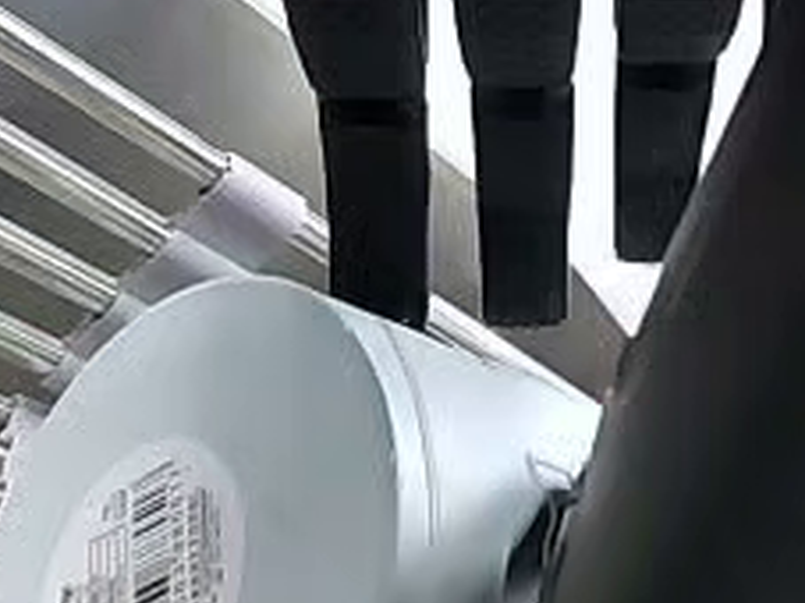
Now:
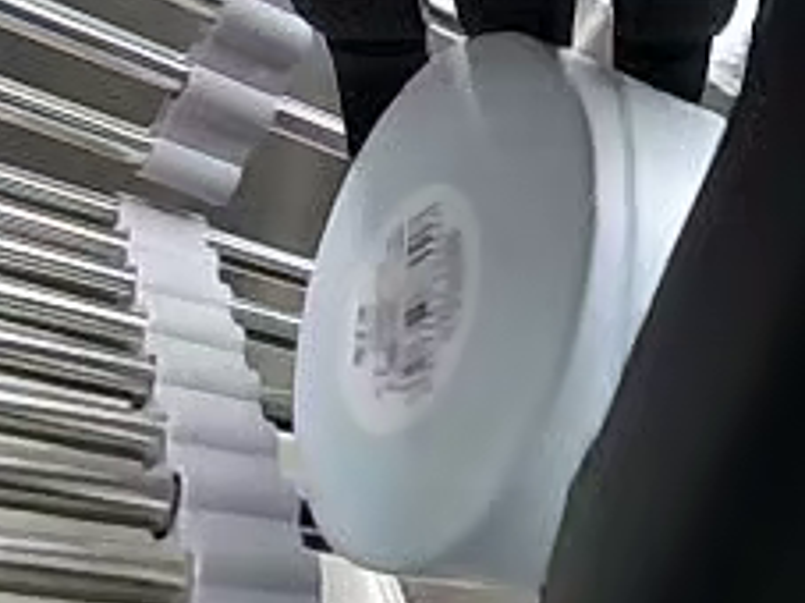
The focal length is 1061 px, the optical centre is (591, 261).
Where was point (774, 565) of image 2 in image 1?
on the gripper
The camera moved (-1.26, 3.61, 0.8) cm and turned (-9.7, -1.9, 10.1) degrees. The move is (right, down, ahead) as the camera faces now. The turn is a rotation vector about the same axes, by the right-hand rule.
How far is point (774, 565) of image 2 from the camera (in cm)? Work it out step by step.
Same point in image 1: it moves with the camera, so can't triangulate
Estimated depth ≈ 5.2 cm
